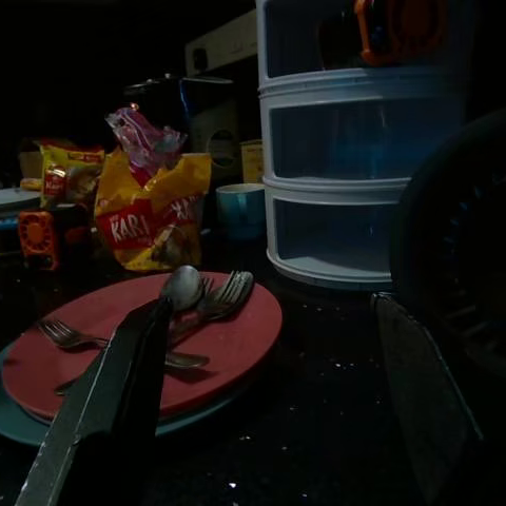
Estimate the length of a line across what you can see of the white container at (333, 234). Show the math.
Actual size ≈ 10.4 cm
Endpoints: (333, 286), (334, 192)
Size in the image = √((334 - 333)² + (286 - 192)²) = 94 px
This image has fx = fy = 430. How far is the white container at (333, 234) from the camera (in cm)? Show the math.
Distance = focal length × actual size / size in the image = 430 × 10.4 / 94 = 47.6 cm
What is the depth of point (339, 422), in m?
0.259
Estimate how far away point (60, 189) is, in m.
1.032
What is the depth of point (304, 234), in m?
0.531
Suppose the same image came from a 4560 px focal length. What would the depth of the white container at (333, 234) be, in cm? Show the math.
Distance = focal length × actual size / size in the image = 4560 × 10.4 / 94 = 504.5 cm
